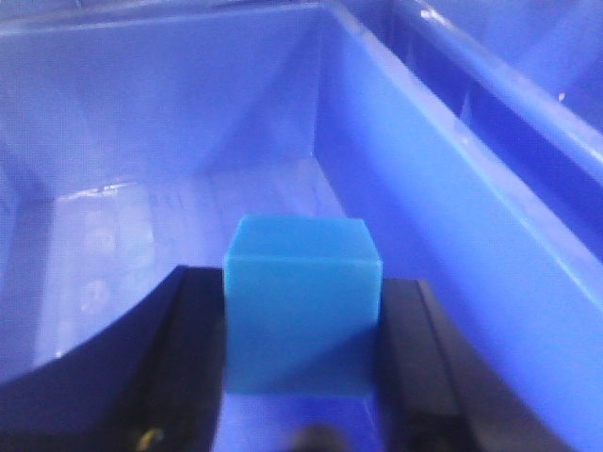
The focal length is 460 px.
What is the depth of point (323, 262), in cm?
9.4
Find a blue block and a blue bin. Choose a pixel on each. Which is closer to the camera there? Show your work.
Blue block: pixel (302, 277), depth: about 9.5 cm
Blue bin: pixel (143, 140), depth: about 45.6 cm
Compare the depths: 9.5 < 45.6
Answer: blue block
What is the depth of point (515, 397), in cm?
7.1
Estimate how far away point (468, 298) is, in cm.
26.9
